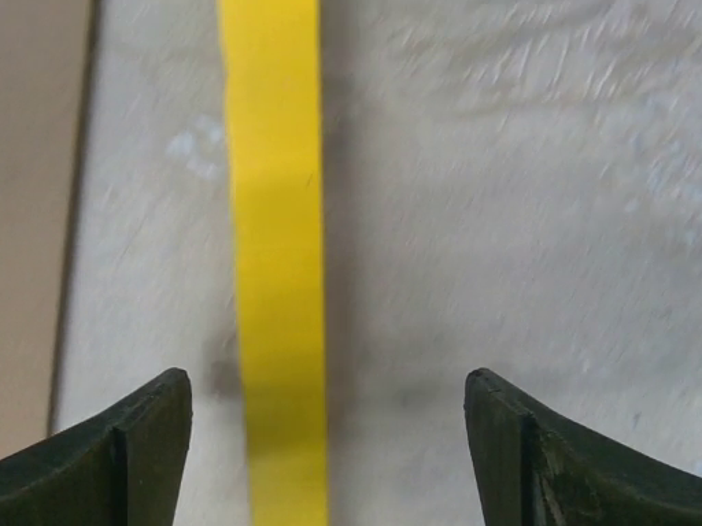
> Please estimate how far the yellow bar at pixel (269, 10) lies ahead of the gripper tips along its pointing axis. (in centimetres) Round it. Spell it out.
Five centimetres
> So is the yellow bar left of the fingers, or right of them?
Left
